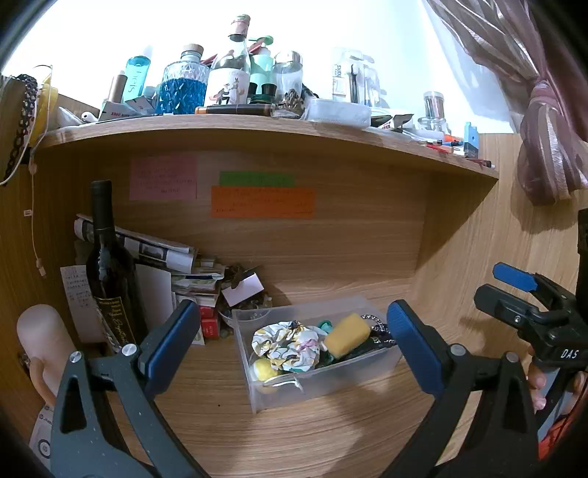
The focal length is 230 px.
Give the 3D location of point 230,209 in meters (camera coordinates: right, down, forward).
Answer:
(-0.120, -0.055, 0.420)

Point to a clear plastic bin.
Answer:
(331, 382)

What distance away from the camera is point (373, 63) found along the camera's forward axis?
14.24 inches

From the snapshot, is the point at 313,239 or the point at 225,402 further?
the point at 313,239

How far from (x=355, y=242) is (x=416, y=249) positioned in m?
0.200

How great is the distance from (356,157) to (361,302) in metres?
0.279

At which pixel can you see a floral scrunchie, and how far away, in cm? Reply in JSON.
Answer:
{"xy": [286, 345], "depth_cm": 26.5}

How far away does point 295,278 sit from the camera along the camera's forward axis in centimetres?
49.1

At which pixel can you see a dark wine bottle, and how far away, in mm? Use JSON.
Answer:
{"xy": [110, 273], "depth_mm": 193}

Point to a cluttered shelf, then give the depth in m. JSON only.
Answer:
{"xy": [257, 125], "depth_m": 0.194}

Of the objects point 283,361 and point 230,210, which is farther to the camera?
point 230,210

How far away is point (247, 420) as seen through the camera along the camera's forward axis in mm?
222

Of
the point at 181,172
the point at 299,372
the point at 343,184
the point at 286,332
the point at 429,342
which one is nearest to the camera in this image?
the point at 429,342

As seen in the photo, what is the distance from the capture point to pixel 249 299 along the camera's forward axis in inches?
16.26

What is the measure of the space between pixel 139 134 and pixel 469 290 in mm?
626

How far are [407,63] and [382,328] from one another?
63.5 cm

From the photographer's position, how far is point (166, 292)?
0.295 meters

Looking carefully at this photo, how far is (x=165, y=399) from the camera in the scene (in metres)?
0.224

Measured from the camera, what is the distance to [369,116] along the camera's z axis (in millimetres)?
193

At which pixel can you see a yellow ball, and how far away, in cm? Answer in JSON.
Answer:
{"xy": [265, 370], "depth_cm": 23.6}

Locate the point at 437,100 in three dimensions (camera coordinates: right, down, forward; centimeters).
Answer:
(33.8, -32.2, 37.9)

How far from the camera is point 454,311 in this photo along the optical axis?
1.358 feet

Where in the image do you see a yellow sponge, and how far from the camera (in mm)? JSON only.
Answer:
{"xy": [347, 335], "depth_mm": 281}
